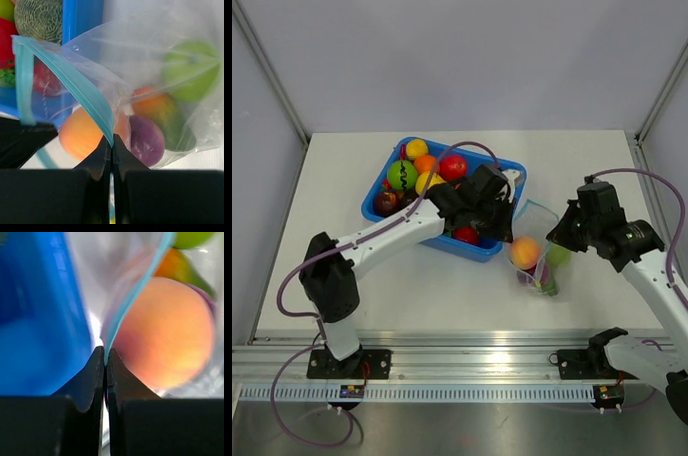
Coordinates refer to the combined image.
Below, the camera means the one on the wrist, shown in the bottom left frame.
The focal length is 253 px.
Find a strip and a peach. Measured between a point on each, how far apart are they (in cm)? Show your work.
Strip: pixel (105, 358), depth: about 12.5 cm
Peach: pixel (164, 331), depth: about 14.4 cm
Difference across the image: about 3.6 cm
Depth difference = 14.4 - 12.5 = 1.9 cm
Distance = sqrt(difference across the image^2 + depth difference^2) = sqrt(3.6^2 + 1.9^2) = 4.1 cm
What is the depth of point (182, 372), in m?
0.146
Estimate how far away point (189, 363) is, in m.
0.146
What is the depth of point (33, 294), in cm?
23.7
